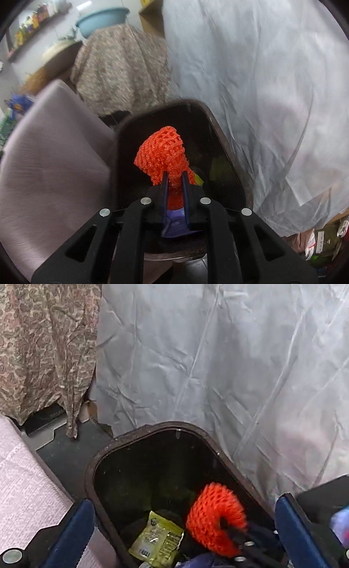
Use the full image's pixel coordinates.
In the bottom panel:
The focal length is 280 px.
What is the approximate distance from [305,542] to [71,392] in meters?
0.928

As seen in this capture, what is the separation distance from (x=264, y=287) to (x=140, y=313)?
27.0 cm

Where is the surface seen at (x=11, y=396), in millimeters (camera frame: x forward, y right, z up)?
(711, -468, 84)

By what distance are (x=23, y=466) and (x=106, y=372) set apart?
585mm

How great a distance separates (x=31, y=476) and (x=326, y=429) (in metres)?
0.357

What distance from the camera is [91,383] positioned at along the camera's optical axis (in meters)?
0.974

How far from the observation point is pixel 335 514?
16.0 centimetres

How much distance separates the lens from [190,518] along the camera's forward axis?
324 mm

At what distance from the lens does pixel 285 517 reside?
101mm

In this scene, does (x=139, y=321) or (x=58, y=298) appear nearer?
(x=139, y=321)

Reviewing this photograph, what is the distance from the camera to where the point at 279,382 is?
0.383 meters

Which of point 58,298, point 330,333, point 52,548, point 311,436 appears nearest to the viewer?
point 52,548

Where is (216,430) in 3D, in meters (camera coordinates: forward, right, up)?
(0.541, 0.082, -0.008)

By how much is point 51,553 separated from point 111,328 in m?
0.634

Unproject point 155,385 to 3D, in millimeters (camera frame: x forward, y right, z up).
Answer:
(606, -41, 88)

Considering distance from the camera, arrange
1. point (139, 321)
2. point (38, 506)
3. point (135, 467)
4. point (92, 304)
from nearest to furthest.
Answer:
point (38, 506) < point (135, 467) < point (139, 321) < point (92, 304)

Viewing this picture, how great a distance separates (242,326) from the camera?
0.397 meters

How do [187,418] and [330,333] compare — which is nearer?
[330,333]

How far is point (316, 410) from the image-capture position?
0.354 meters

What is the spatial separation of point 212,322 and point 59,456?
0.800m

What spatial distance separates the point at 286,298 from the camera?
13.15 inches

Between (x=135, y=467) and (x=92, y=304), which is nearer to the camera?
(x=135, y=467)

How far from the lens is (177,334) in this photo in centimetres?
50.3
